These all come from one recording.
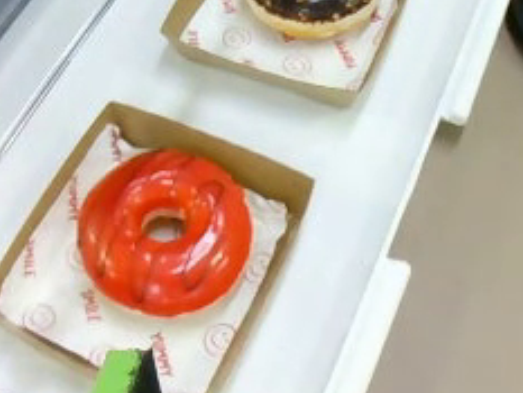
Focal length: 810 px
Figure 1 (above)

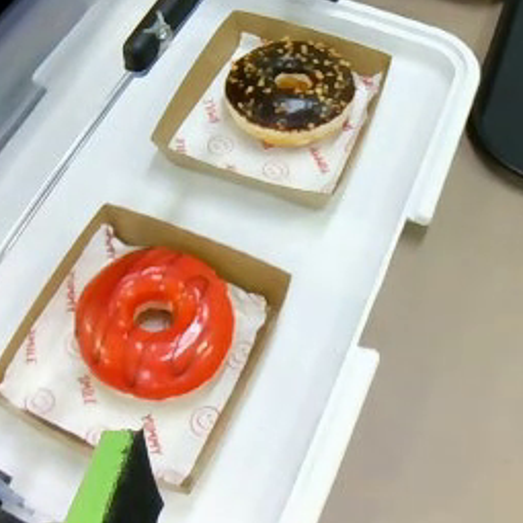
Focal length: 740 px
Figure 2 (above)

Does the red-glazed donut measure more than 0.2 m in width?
no
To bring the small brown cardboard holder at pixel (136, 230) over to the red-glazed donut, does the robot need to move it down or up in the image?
down
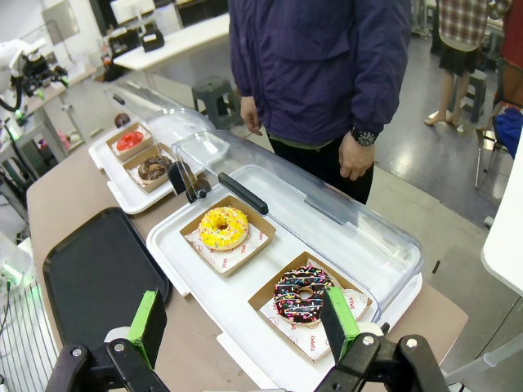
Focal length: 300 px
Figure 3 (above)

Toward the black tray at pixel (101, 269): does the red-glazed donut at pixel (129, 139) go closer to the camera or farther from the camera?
closer
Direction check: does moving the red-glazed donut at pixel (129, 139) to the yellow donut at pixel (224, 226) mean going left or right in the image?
right
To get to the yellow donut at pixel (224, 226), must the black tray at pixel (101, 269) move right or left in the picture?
right
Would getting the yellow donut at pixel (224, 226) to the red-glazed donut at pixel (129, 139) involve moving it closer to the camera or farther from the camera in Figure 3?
farther
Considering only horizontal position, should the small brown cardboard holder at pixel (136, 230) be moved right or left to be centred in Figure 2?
right
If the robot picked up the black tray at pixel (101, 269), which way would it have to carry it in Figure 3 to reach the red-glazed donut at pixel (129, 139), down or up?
up
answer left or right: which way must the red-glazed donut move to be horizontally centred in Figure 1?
right
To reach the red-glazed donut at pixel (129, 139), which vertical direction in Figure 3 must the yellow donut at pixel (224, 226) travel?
up
